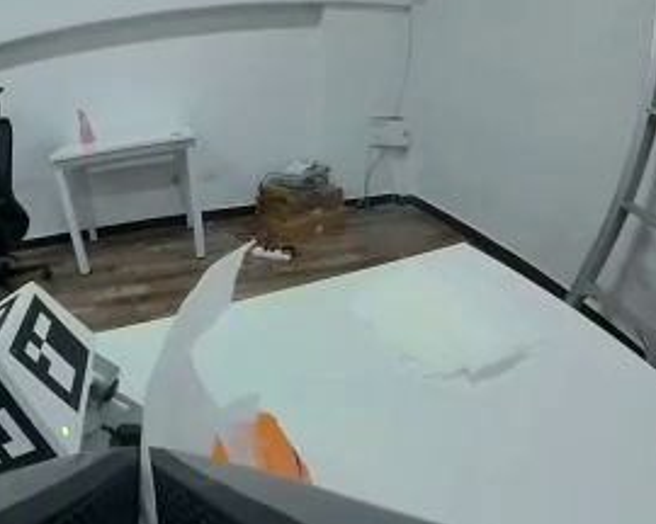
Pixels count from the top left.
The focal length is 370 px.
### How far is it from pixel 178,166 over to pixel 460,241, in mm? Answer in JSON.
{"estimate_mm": 1810}

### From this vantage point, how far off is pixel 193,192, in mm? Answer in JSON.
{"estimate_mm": 1778}

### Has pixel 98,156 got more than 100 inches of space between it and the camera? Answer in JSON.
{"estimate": false}

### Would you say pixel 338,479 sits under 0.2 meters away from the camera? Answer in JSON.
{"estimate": false}

